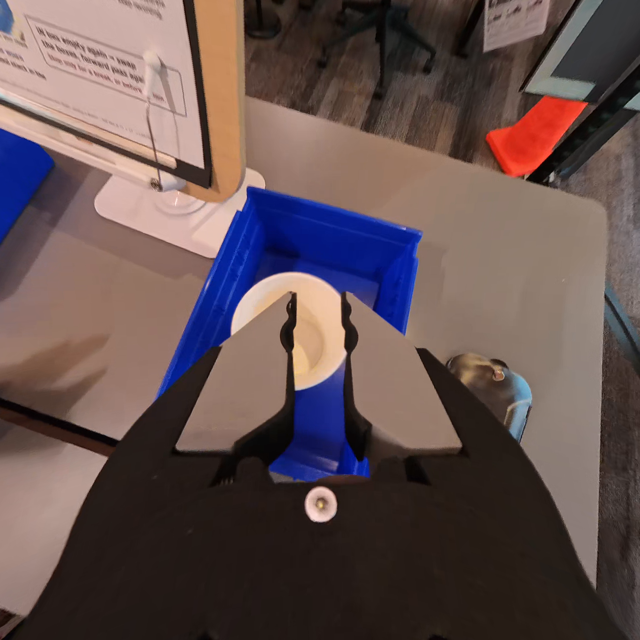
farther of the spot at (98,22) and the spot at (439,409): the spot at (98,22)
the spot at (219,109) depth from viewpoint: 8.0 inches
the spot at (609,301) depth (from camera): 47.8 inches
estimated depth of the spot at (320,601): 1.5 inches
